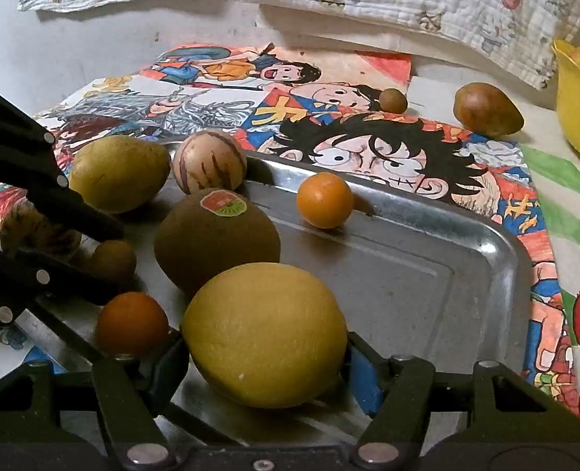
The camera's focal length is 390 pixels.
(1) Please report the distance between the lens and the brown pear-like fruit at (488,109).
A. 0.23 metres
B. 0.46 metres
C. 0.33 metres
Solution: C.
(2) Less than 0.074 metres between the lens and the large yellow fruit at (266,334)?
A. No
B. Yes
Solution: A.
(3) depth from camera for the green-yellow mango at (116,173)
A. 0.23 metres
B. 0.48 metres
C. 0.16 metres
D. 0.33 metres
Solution: A.
(4) Point (489,126) to the green-yellow mango at (116,173), how far?
A. 0.22 metres
B. 0.33 metres
Solution: B.
(5) Work out how far the brown pear-like fruit at (488,109) is from the sticker at (224,203).
A. 0.60 metres
B. 1.26 metres
C. 0.28 metres
Solution: C.
(6) Let me know the depth of the metal tray at (443,272).
A. 0.21 metres
B. 0.40 metres
Solution: A.
